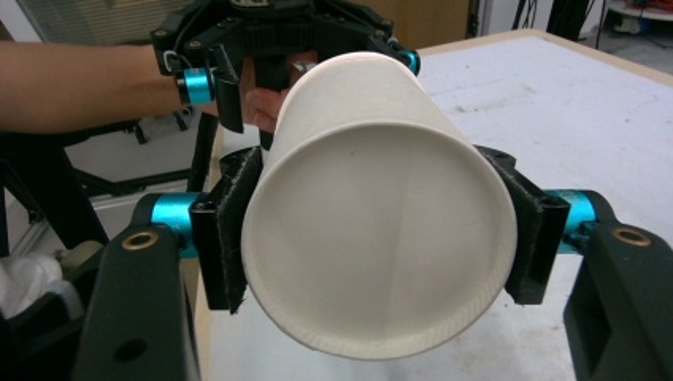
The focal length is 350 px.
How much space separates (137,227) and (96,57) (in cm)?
30.4

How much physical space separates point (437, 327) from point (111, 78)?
13.06 inches

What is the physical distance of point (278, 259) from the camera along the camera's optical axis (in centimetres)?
7.9

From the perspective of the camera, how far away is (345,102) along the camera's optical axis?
8.0 cm

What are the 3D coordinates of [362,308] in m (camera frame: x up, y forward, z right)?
(-0.028, 0.083, 0.007)

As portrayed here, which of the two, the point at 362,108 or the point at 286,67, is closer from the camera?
the point at 362,108

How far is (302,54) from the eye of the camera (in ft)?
0.721

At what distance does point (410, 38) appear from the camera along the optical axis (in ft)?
5.812

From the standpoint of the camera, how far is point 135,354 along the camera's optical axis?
0.049 m

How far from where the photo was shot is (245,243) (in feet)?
0.248

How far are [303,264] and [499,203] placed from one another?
4.5cm

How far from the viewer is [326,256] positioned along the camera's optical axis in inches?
3.08

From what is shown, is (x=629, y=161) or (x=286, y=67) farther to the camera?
(x=629, y=161)

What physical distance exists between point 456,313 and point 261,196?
0.054 meters

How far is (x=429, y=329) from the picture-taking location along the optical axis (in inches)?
3.31

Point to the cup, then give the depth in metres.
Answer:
[373, 215], 0.075 metres

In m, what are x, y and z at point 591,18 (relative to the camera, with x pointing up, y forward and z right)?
(1.047, 2.069, 1.549)

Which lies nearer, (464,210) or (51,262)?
(464,210)
